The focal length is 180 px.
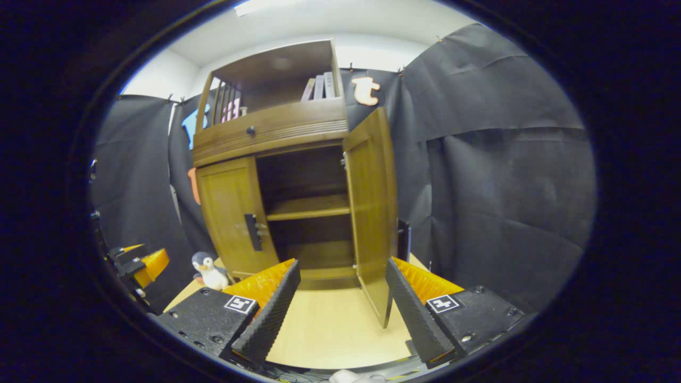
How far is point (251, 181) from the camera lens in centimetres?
47.2

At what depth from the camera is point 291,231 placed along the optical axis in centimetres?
89.8

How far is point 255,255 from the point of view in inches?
20.74

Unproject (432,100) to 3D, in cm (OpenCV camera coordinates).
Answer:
(55.4, -65.3, 76.7)

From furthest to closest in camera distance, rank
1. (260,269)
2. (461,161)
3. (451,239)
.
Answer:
(451,239)
(461,161)
(260,269)

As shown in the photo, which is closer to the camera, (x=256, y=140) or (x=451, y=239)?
(x=256, y=140)

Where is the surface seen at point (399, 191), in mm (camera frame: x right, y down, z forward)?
(401, -29, 1130)

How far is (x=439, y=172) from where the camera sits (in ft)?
3.047

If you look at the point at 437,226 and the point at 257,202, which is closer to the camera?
the point at 257,202

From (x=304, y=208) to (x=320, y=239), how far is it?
396mm

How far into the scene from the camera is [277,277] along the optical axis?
110 mm

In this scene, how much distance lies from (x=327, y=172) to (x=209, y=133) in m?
0.619

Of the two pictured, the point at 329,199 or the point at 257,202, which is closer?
the point at 257,202

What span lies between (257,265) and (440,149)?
1165 mm

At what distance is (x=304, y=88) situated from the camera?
0.783 meters

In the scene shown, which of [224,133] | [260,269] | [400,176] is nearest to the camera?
[224,133]

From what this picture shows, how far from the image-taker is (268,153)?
1.530 ft

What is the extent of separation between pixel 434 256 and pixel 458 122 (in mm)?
1043

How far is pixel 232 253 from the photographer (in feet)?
1.714

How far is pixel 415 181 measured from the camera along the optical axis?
1.121m

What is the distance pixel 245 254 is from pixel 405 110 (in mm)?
1362

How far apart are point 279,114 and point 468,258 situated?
3.694ft

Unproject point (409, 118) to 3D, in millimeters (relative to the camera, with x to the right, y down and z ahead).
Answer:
(489, -631, 1036)
